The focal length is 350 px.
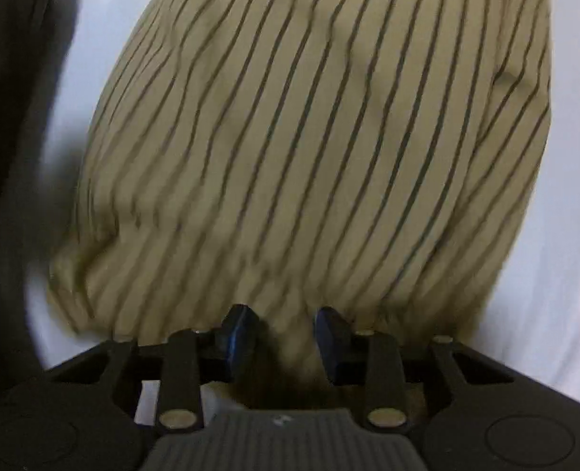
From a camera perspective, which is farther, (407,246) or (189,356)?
(407,246)

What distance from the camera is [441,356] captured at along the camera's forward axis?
79 millimetres

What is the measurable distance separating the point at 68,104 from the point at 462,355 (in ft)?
0.952

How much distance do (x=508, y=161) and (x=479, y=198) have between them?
0.080 ft

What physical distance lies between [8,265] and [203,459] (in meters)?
0.286

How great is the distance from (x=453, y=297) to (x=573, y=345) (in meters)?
0.103

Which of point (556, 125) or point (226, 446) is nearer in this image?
point (226, 446)

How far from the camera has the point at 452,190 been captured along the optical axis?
0.454 feet

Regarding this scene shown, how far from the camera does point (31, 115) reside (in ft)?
0.753

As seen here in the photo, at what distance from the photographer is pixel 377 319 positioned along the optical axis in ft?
0.506

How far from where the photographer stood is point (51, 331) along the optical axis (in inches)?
8.55

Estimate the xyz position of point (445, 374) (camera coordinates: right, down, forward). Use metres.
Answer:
(0.035, 0.031, 0.070)

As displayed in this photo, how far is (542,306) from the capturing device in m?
0.160

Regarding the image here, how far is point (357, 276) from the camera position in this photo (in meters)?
0.153

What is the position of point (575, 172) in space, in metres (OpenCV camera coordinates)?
(0.168, -0.036, 0.158)

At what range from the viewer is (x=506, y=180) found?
0.465 ft

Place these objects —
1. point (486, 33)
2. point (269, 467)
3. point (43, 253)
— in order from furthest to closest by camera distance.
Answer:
point (43, 253) > point (486, 33) > point (269, 467)

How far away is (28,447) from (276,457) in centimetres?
4.3

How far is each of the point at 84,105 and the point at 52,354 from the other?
0.622 feet

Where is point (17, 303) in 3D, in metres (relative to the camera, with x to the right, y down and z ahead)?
(-0.222, 0.057, 0.225)

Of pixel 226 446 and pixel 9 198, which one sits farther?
pixel 9 198

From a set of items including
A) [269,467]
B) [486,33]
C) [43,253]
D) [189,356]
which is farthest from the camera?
[43,253]

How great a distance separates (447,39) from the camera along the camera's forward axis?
0.130 m
